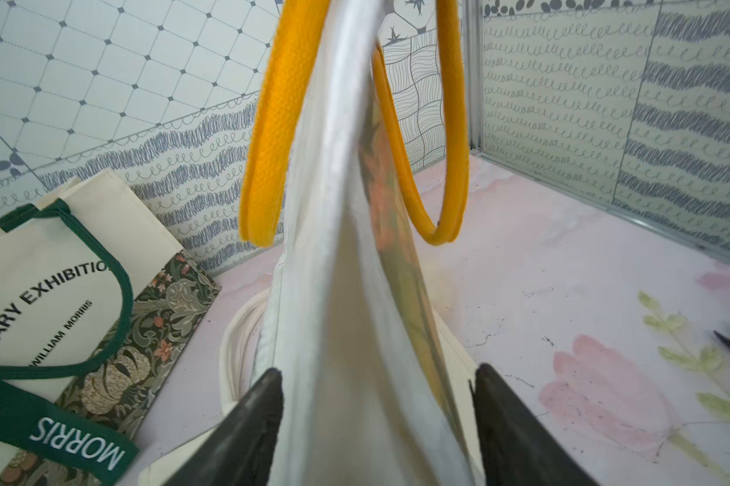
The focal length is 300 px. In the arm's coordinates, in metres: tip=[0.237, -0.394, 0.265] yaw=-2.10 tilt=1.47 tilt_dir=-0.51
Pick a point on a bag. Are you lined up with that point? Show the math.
Bag: at (73, 330)
Where the gripper would land if lowered straight down: below the image
Error right in the image ≈ -0.389 m
Error up in the image ≈ 0.169 m
Image right, in the arm's axes = (cos(yaw), sin(yaw)) = (cos(-2.10), sin(-2.10)) = (-0.505, -0.863)
Image up, in the arm's axes = (-sin(yaw), cos(yaw)) = (0.863, -0.505)
Move = error right × image right + error up × image up = -0.389 × (-0.505, -0.863) + 0.169 × (0.863, -0.505) = (0.342, 0.250) m
New position = tip + move = (0.237, -0.394) + (0.342, 0.250) = (0.579, -0.144) m
Distance to move = √(0.342² + 0.250²) = 0.424 m
Lined up (within 0.02 m)? 0.424 ≥ 0.02, so no
